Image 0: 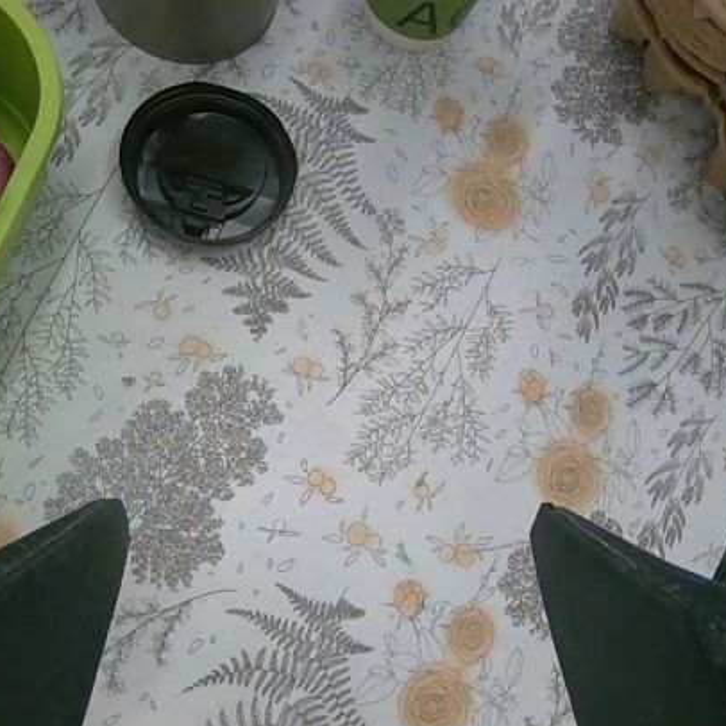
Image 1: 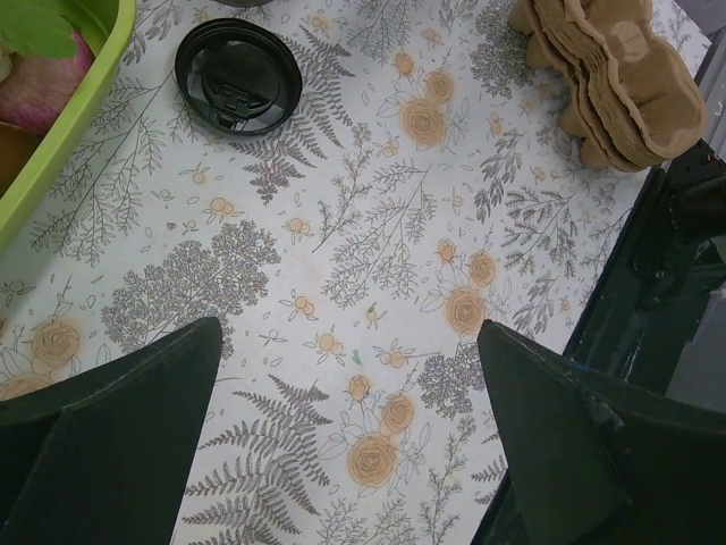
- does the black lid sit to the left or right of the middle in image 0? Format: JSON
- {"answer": "left"}
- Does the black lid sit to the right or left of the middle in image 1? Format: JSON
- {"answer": "left"}
